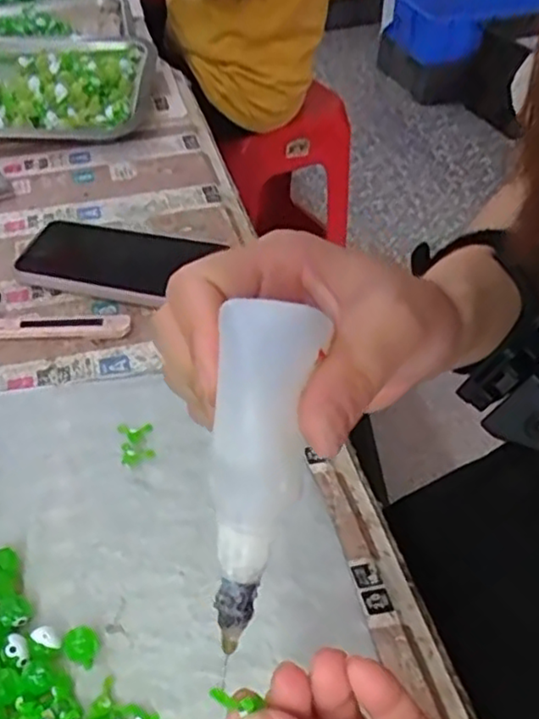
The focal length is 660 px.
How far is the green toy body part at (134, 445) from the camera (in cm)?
39.3
